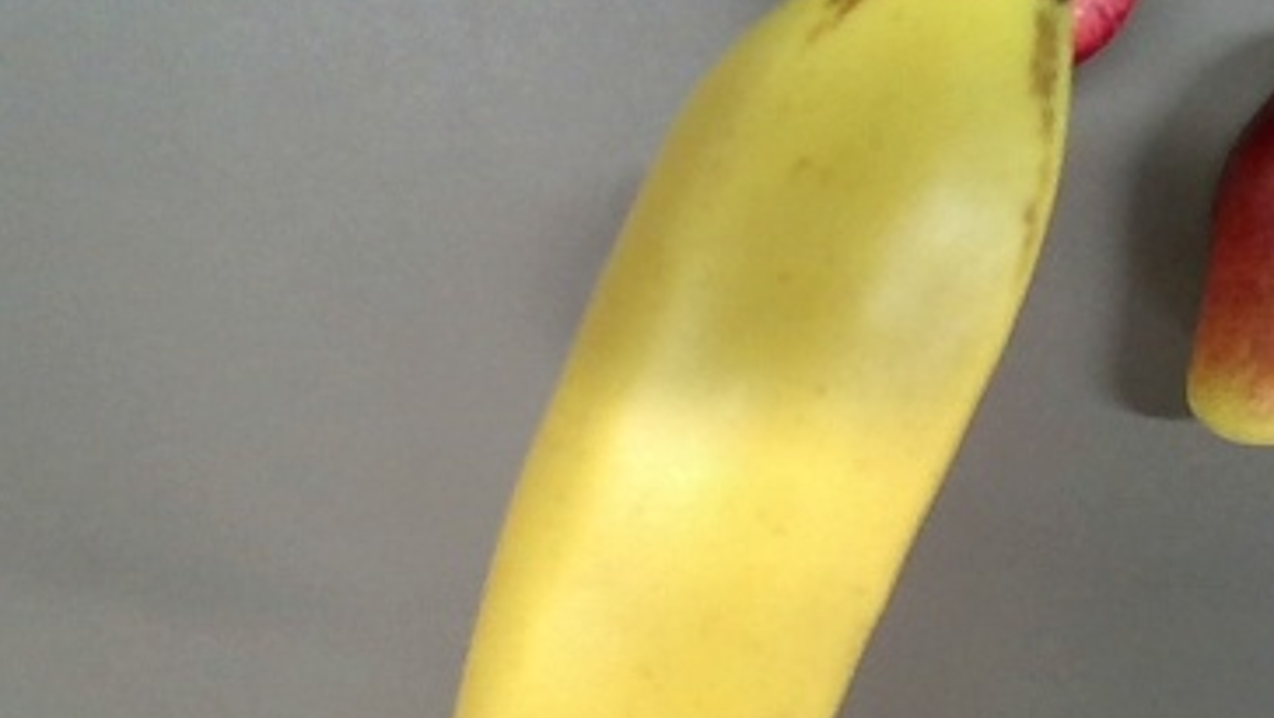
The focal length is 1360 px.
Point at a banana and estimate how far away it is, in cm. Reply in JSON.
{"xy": [810, 299], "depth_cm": 11.4}
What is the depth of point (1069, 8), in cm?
11.8
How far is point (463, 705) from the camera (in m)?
0.14
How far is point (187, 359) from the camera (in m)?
0.46
